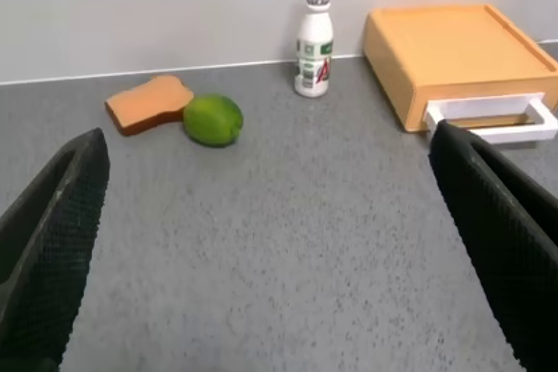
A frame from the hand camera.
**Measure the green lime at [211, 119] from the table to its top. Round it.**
It's 6 cm tall.

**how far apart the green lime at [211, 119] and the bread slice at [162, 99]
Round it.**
Around 12 cm.

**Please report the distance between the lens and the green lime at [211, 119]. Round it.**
55 cm.

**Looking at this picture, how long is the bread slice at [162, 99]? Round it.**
Estimated 12 cm.

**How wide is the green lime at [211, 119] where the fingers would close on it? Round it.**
Maybe 8 cm.

